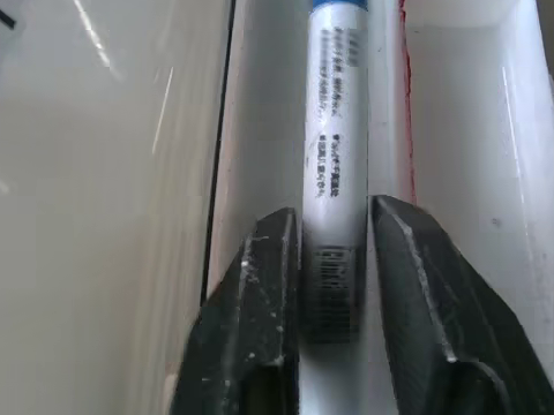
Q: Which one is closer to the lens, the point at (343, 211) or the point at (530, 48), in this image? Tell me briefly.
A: the point at (343, 211)
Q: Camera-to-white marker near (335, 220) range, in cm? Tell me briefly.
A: 9.4 cm from the camera.
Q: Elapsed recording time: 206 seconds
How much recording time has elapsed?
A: 206 seconds
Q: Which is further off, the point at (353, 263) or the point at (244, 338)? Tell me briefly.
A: the point at (353, 263)
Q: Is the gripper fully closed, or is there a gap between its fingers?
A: The gripper is partly open, with a gap between its two fingers.
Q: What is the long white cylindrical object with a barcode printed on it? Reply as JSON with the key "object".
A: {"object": "marker"}
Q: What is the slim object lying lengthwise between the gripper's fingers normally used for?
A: It is normally used for writing or drawing.
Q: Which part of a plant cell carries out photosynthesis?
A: The chloroplast
